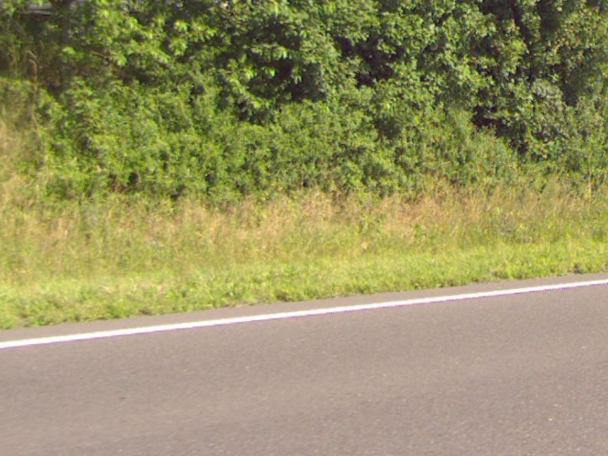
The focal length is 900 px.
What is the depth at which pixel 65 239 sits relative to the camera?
14.0 ft

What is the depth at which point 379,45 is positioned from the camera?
12.8 meters

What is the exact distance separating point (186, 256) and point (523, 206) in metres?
5.30

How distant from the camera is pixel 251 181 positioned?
12.1m

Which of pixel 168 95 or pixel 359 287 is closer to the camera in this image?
pixel 359 287

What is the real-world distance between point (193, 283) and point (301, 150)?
15.2 feet

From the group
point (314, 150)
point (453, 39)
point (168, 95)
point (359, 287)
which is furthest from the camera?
point (453, 39)

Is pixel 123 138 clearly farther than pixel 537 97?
No

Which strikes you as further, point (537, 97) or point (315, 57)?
point (537, 97)

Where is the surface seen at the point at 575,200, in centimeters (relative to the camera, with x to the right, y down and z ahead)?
(363, -33, 1177)

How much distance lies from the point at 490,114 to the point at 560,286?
683 cm

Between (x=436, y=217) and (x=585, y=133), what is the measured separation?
12.4ft

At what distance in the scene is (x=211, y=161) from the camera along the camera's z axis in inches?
457

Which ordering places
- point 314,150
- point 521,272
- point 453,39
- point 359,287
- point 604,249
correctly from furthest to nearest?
1. point 453,39
2. point 314,150
3. point 604,249
4. point 521,272
5. point 359,287

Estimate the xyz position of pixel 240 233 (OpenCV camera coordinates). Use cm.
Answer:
(-65, 4, 985)

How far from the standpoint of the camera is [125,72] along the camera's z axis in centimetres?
1377

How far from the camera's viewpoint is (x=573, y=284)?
8.00 m

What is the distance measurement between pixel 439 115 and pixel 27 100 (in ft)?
18.9

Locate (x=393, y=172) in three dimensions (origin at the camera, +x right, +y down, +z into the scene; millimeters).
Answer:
(1293, -764, 12916)

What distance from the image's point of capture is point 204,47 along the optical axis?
12654mm

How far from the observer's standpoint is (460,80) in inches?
555

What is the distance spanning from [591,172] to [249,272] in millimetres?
7704

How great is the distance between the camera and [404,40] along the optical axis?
507 inches
